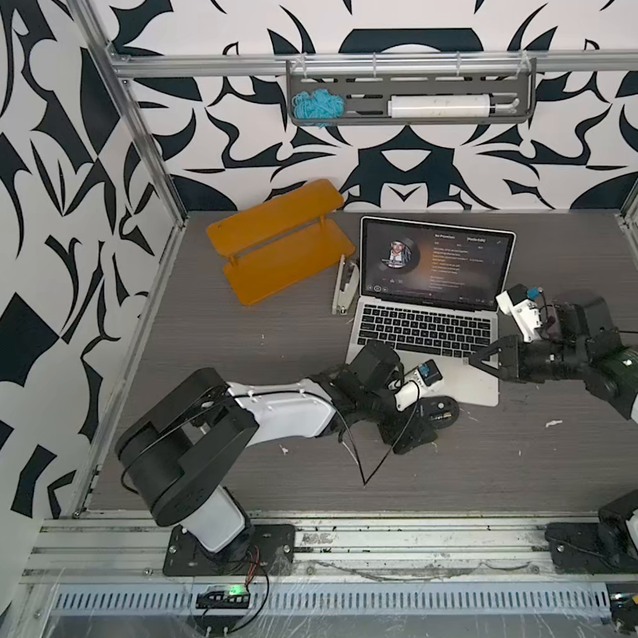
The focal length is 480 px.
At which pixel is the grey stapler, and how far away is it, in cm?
(348, 273), 107.6 cm
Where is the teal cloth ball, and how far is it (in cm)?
(321, 107), 92.2 cm
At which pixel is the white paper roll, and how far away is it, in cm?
(466, 108), 91.5 cm
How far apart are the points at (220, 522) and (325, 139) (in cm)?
79.8
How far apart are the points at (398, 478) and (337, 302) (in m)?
0.366
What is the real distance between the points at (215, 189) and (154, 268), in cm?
24.4
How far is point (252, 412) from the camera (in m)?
0.497
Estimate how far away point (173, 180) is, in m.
1.177
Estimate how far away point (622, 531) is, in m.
0.652
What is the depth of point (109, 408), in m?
0.949
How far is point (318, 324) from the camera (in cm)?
102.6
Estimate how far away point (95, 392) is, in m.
0.929
